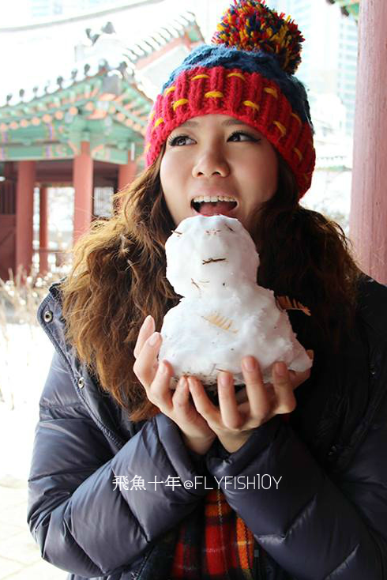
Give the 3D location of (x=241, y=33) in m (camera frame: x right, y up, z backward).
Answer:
(0.10, 0.53, -1.38)

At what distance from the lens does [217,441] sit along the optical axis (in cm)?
108

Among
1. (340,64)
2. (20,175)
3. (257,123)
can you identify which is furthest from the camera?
(340,64)

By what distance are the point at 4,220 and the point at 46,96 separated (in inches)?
181

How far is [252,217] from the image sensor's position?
1.24m

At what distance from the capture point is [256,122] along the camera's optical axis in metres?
1.25

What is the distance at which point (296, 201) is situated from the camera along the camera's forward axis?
4.28ft

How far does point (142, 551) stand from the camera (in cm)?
107

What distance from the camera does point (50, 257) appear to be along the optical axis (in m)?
13.9

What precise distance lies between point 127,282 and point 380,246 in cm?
77

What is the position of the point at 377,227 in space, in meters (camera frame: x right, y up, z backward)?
(0.49, 0.16, -1.77)

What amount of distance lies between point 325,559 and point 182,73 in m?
0.93

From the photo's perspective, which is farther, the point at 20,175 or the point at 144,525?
the point at 20,175

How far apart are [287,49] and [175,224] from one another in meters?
0.44

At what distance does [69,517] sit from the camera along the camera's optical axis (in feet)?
3.66

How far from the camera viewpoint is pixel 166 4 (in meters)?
12.5

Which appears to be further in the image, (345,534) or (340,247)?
(340,247)

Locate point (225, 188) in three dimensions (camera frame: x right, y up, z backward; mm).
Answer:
(57, 179, -1177)

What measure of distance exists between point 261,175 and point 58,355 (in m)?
0.52

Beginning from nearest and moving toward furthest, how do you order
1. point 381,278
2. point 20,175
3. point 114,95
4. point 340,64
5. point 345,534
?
point 345,534 → point 381,278 → point 114,95 → point 20,175 → point 340,64

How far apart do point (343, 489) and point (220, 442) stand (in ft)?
0.81

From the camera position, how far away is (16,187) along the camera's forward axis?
530 inches

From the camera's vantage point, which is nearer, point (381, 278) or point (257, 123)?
point (257, 123)
